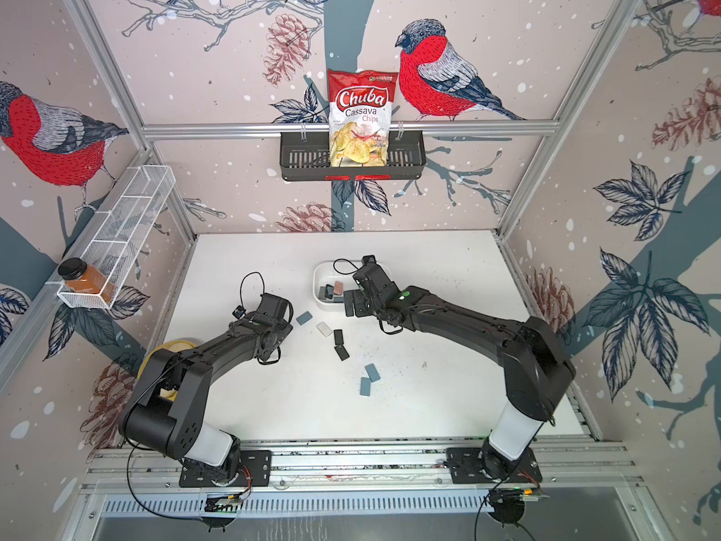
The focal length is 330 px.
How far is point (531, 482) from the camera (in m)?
0.720
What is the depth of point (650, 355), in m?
0.708
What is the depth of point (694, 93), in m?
0.609
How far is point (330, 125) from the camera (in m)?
0.889
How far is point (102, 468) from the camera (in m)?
0.765
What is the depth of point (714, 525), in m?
0.596
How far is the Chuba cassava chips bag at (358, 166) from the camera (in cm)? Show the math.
Edges: (331, 166), (385, 166)
True size ≈ 14.7 cm
Size in the image = 385 - 331 = 54 px
Depth = focal length * true size / size in the image = 330 * 14.7 / 54 = 89.8 cm
